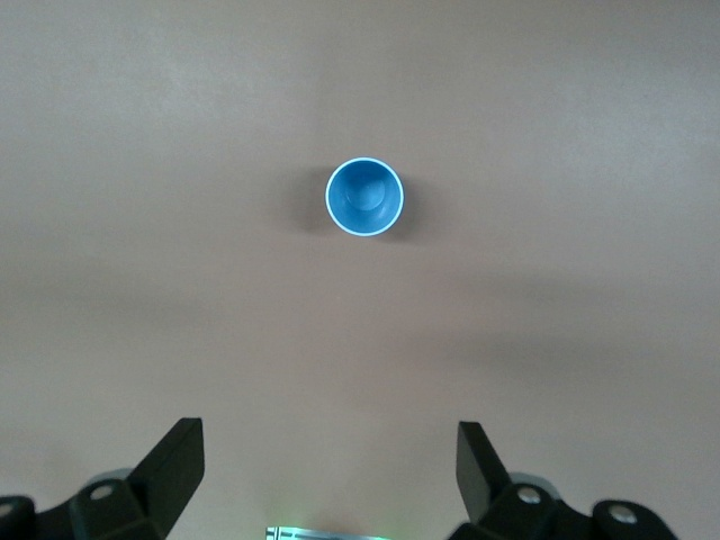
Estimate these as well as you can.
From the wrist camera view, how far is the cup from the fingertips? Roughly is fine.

About 41 cm.

